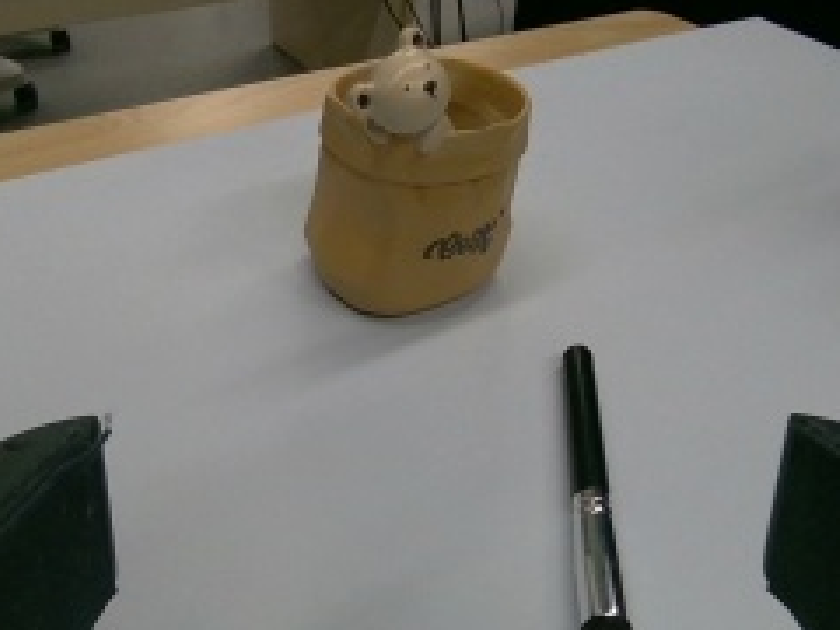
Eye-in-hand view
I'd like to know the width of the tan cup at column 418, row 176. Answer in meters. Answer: Best guess: 0.075 m.
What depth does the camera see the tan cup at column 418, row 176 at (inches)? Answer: I'd say 10.4 in.
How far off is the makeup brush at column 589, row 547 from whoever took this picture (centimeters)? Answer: I'd estimate 22.5 cm.
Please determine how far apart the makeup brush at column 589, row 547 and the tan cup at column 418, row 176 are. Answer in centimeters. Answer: I get 13.7 cm.
